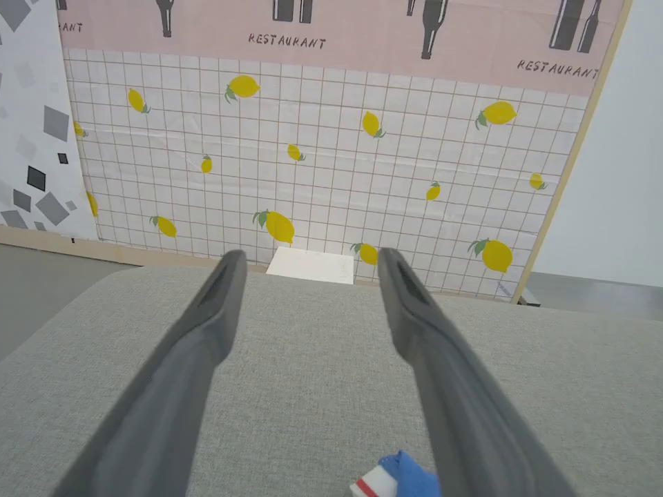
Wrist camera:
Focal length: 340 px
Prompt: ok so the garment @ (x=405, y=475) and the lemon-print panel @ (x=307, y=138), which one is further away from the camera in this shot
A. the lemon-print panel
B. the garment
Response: A

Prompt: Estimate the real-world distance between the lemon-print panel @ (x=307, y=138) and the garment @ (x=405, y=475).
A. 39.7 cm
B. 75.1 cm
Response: B

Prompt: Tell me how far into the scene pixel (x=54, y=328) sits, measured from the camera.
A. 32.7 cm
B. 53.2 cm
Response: A

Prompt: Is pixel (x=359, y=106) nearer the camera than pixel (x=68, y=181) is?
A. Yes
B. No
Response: A

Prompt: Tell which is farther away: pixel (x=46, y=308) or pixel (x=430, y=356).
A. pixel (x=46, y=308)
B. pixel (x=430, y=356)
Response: A

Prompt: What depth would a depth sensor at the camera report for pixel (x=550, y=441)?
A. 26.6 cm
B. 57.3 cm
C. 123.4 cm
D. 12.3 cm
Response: A

